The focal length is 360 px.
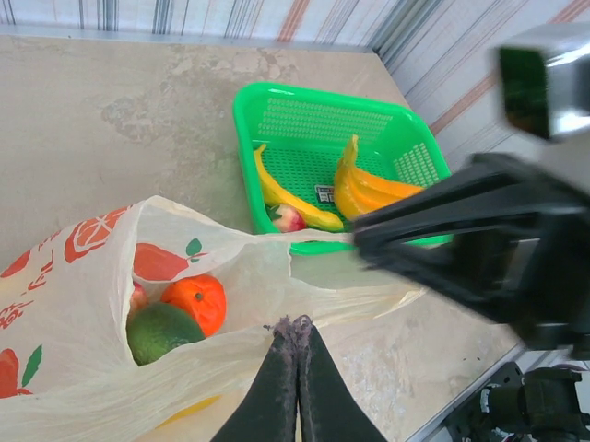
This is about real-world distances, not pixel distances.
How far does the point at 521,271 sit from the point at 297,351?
0.13m

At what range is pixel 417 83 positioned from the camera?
0.88 m

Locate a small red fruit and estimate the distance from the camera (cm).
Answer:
(288, 218), 48.2 cm

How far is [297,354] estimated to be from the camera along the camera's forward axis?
0.08 meters

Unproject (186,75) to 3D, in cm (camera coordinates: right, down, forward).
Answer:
(-17.4, -23.9, 59.4)

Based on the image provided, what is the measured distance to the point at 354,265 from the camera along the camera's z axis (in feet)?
1.86

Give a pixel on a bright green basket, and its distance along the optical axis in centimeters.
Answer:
[244,129], 46.4 centimeters

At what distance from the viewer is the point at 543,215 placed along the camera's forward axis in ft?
0.48

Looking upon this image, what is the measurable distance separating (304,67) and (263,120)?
0.25 m

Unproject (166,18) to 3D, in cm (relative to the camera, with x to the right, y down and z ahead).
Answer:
(-21.5, -34.5, 61.4)

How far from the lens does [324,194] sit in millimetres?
594

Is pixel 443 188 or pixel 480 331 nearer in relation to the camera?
pixel 443 188

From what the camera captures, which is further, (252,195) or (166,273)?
(252,195)

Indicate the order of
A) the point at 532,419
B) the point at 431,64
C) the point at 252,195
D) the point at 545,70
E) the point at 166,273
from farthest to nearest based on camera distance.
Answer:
the point at 431,64 > the point at 532,419 > the point at 252,195 > the point at 166,273 > the point at 545,70

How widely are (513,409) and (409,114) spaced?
485 mm

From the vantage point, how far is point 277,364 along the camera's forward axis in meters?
0.07

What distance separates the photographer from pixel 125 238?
0.23 m

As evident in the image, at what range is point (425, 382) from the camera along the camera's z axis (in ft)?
1.72

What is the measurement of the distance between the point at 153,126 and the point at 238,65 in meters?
0.22
